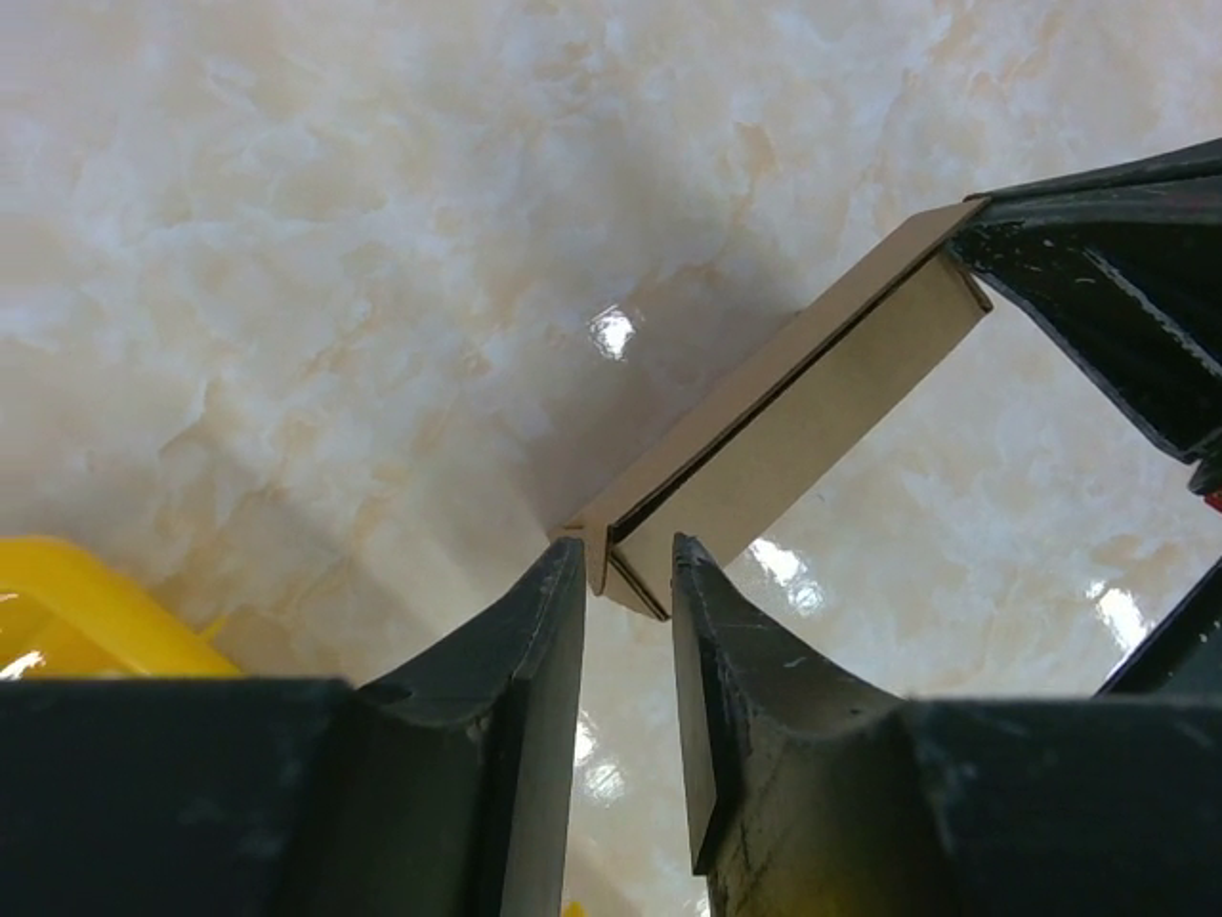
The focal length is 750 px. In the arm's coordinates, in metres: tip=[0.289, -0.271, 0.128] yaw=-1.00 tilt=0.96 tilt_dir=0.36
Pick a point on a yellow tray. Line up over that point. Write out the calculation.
Yellow tray: pixel (73, 619)
Spot straight below the gripper: (536, 533)
Offset right in the picture ≈ -0.115 m
Offset up in the picture ≈ -0.016 m
Picture right, in the arm's axes = (cos(yaw), sin(yaw)) = (cos(-1.00), sin(-1.00)) = (0.540, -0.841)
Picture up, in the arm's axes = (-sin(yaw), cos(yaw)) = (0.841, 0.540)
Move = offset right × picture right + offset up × picture up = -0.115 × (0.540, -0.841) + (-0.016) × (0.841, 0.540) = (-0.076, 0.088) m
New position = tip + move = (0.289, -0.271) + (-0.076, 0.088) = (0.213, -0.183) m
Length of the move = √((-0.076)² + 0.088²) = 0.116 m
Lined up to begin with (within 0.02 m)? 0.116 ≥ 0.02, so no
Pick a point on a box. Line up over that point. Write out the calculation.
Box: pixel (753, 447)
Spot straight below the gripper: (536, 533)
Offset right in the picture ≈ 0.043 m
Offset up in the picture ≈ 0.024 m
Picture right, in the arm's axes = (cos(yaw), sin(yaw)) = (cos(-1.00), sin(-1.00)) = (0.540, -0.841)
Picture up, in the arm's axes = (-sin(yaw), cos(yaw)) = (0.841, 0.540)
Move = offset right × picture right + offset up × picture up = 0.043 × (0.540, -0.841) + 0.024 × (0.841, 0.540) = (0.043, -0.023) m
New position = tip + move = (0.289, -0.271) + (0.043, -0.023) = (0.332, -0.294) m
Length of the move = √(0.043² + (-0.023)²) = 0.049 m
Lined up to begin with (within 0.02 m)? 0.049 ≥ 0.02, so no
